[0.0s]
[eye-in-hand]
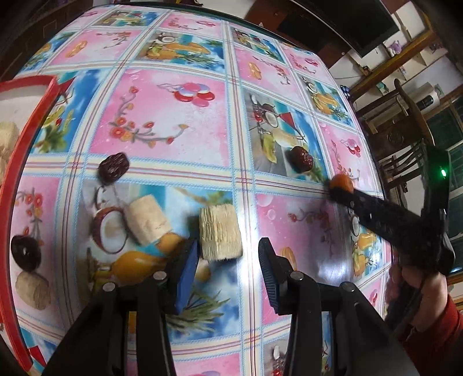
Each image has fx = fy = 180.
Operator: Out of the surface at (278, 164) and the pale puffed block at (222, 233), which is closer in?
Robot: The pale puffed block at (222, 233)
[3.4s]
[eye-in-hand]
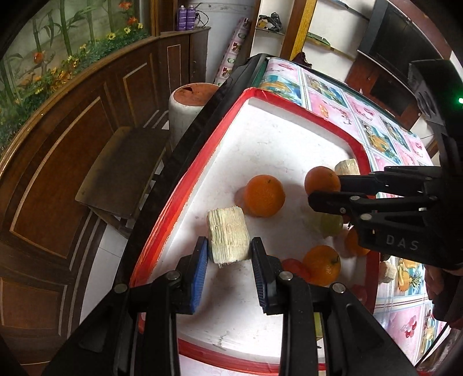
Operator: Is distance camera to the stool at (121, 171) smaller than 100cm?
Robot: Yes
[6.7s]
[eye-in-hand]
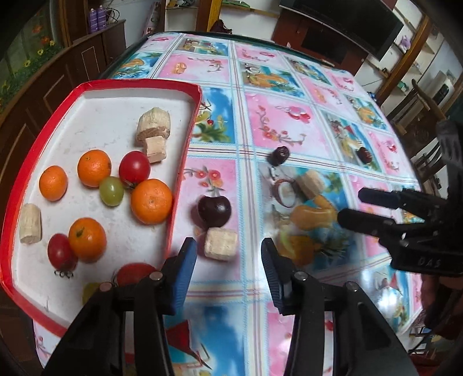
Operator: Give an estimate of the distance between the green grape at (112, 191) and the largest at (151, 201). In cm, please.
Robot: About 4.2cm
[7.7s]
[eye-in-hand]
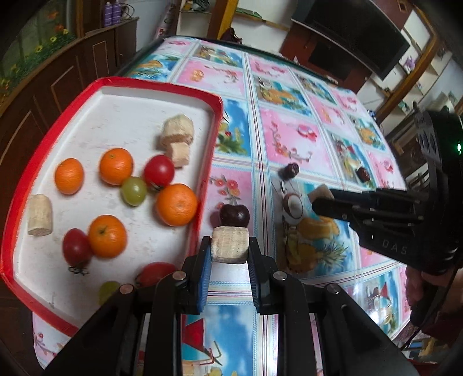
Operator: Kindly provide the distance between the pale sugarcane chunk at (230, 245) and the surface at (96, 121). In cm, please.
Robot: About 22.4cm
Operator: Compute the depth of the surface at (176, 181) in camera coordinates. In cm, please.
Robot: About 17.2cm
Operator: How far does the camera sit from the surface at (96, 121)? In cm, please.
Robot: About 16.9cm
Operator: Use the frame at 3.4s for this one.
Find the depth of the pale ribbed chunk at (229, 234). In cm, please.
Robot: About 10.7cm
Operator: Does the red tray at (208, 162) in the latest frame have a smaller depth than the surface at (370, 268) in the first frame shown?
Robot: Yes
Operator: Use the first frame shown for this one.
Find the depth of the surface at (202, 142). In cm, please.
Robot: About 15.2cm
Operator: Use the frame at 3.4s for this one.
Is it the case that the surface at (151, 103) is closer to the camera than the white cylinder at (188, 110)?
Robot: No
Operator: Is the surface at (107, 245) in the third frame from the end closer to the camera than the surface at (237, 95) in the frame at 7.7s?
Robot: No
